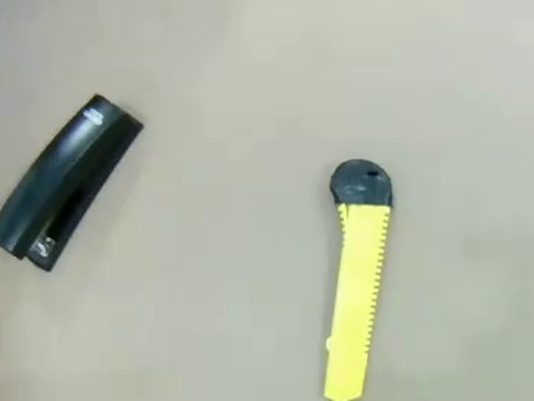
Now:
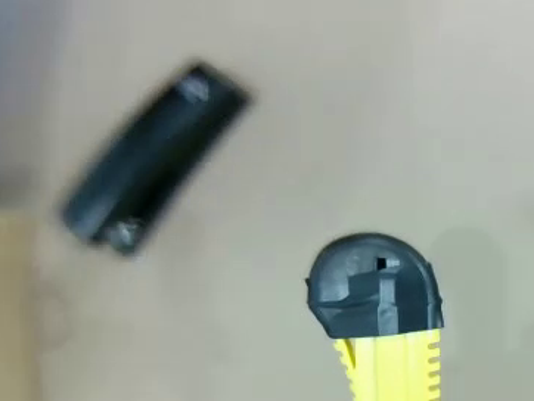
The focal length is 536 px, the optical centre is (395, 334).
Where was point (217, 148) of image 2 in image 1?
[116, 167]
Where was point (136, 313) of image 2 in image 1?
[58, 319]
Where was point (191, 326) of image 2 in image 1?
[104, 324]
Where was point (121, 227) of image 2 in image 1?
[38, 242]
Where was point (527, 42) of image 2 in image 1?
[366, 45]
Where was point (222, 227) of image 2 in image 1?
[124, 234]
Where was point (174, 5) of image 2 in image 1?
[75, 51]
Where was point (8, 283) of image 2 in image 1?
out of view
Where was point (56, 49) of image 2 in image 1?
out of view
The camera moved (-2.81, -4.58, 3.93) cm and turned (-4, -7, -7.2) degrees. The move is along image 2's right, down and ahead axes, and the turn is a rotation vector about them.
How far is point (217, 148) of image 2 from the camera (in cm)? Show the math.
In image 1: (116, 167)
Lens distortion: too large to triangulate
Depth ≈ 27.3 cm
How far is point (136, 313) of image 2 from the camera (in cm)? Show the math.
In image 1: (58, 319)
Lens distortion: too large to triangulate
Depth ≈ 29.3 cm
